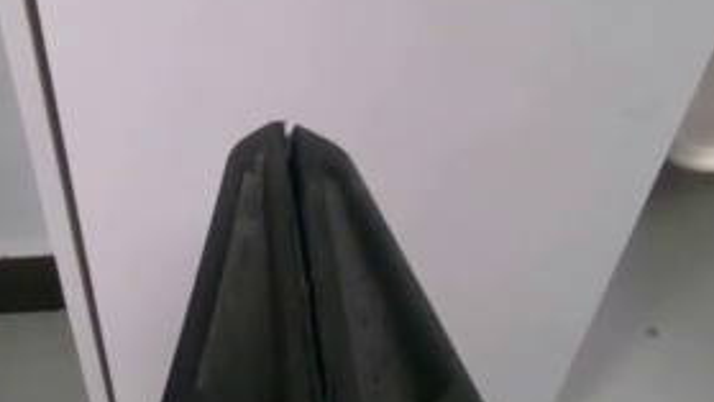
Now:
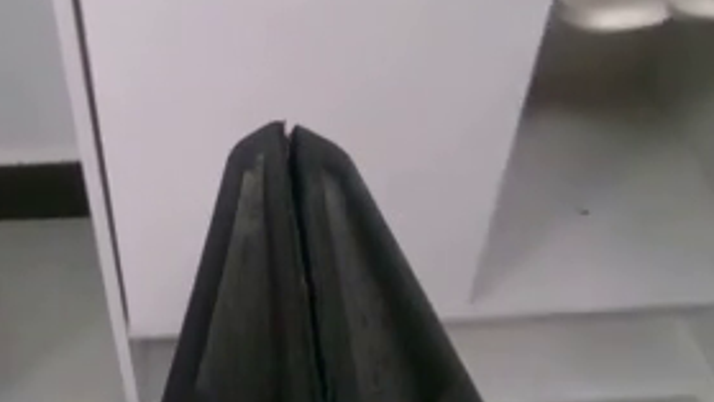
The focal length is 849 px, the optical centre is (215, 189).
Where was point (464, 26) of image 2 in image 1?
[551, 184]
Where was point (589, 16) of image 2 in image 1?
[697, 153]
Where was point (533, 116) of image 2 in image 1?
hidden
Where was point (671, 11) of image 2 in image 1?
out of view
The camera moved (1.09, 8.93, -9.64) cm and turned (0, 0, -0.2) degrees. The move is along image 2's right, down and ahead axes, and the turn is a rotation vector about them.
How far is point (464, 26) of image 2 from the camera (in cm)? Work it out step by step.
Match in image 1: (551, 184)
Lens distortion: small
Corrected for the turn = (551, 184) rotated by (0, 0, 0.2) degrees = (551, 185)
Parallax in y = 185 - 26 = 159 px
Pixels from centre = 185 - 189 = -4 px
Depth = (focal length * move down - pixels from centre * move ahead) / parallax = (849 * 8.93 - (-4) * (-9.64)) / 159 = (7581.57 - 38.56) / 159 = 7543.01 / 159 = 47.4 cm
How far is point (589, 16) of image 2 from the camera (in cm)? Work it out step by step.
Match in image 1: (697, 153)
Lens distortion: small
Corrected for the turn = (697, 153) rotated by (0, 0, 0.2) degrees = (697, 155)
Parallax in y = 155 - 16 = 139 px
Pixels from centre = 155 - 189 = -34 px
Depth = (focal length * move down - pixels from centre * move ahead) / parallax = (849 * 8.93 - (-34) * (-9.64)) / 139 = (7581.57 - 327.76) / 139 = 7253.81 / 139 = 52.2 cm
